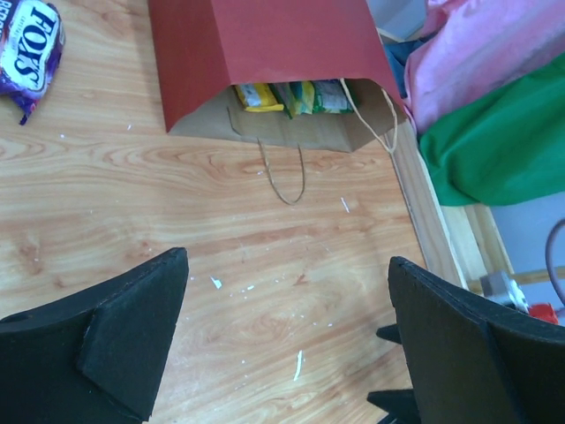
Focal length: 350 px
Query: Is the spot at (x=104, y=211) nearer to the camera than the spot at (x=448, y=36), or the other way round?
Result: the spot at (x=104, y=211)
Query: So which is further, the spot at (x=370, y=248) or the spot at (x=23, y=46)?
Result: the spot at (x=370, y=248)
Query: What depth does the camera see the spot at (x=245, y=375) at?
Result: about 35.8cm
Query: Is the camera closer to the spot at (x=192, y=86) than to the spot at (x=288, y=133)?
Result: yes
